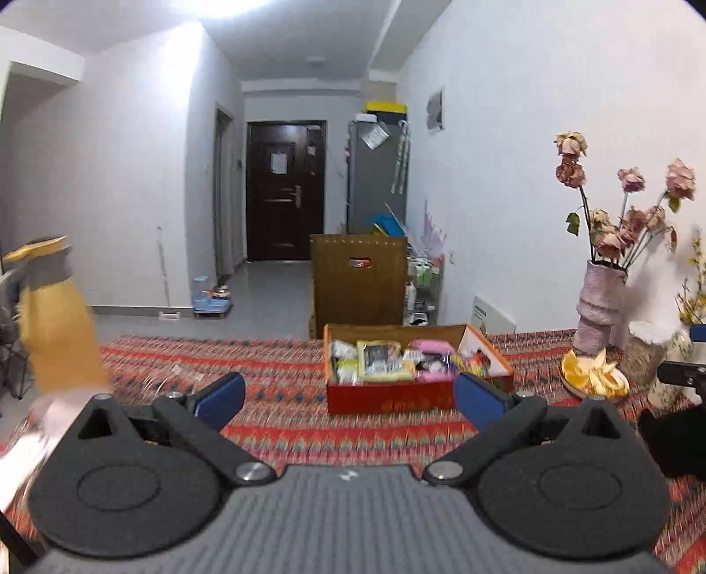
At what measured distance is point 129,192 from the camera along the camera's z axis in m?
2.268

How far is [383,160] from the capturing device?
113.95 inches

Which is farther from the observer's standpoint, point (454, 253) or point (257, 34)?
point (257, 34)

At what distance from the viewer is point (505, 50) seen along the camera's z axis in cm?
109.6

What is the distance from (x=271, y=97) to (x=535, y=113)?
4.094 metres

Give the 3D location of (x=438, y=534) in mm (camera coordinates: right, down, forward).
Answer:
(14, 39, 41)

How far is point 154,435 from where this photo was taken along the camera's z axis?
0.079 metres

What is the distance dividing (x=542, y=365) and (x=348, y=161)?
275.2cm

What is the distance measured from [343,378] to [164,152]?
261.8cm

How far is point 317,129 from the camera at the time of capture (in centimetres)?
427.7

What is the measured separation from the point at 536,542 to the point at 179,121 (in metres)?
2.951

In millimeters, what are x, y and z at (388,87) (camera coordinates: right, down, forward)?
(419, -2346, 3208)

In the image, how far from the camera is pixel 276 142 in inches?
168.12

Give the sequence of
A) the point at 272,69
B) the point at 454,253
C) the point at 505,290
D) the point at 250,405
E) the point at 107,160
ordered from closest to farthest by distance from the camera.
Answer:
the point at 250,405 → the point at 505,290 → the point at 454,253 → the point at 107,160 → the point at 272,69

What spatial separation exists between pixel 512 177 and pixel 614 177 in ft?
2.039

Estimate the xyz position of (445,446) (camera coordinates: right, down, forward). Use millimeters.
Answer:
(139, 224, 436)

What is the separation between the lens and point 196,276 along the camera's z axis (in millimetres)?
2779

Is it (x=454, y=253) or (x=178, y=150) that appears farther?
(x=178, y=150)

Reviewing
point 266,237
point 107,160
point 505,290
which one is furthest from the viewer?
point 266,237

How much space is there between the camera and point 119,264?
2.441 metres

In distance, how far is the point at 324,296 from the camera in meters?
1.304

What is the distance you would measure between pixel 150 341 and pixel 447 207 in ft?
6.169
